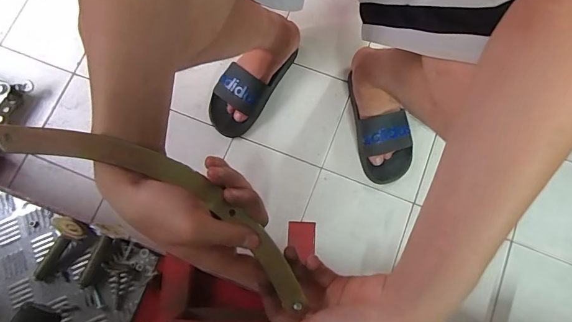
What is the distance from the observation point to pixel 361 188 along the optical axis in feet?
2.451

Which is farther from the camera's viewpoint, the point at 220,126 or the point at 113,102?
the point at 220,126

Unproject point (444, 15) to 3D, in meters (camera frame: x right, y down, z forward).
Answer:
(0.146, -0.134, 0.329)

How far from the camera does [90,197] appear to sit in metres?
0.776

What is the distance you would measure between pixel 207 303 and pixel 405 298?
1.207 feet

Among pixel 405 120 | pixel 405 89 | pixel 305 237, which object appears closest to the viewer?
pixel 405 89

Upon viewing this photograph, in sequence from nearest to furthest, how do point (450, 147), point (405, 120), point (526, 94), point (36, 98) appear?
point (526, 94)
point (450, 147)
point (405, 120)
point (36, 98)

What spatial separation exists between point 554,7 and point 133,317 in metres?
0.609

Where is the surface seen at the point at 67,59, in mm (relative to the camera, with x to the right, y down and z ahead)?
(-490, -230, 837)

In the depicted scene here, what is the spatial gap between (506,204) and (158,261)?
1.614 ft

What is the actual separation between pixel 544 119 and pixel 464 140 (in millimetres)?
51

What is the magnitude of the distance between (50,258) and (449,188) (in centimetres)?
56.3

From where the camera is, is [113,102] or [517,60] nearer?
[517,60]

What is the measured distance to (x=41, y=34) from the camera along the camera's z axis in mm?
857

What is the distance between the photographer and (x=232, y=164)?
78.1 cm

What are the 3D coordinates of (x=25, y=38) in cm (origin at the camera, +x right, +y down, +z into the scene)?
(-59.8, -28.4, 85.8)

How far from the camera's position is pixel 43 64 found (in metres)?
0.829

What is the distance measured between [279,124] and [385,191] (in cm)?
26.0

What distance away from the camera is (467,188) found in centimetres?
25.6

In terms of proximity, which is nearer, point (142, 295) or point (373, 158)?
point (142, 295)

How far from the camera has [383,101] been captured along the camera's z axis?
73.6 cm

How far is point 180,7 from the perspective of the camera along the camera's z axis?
1.017 ft

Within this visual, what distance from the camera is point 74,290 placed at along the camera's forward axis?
564mm
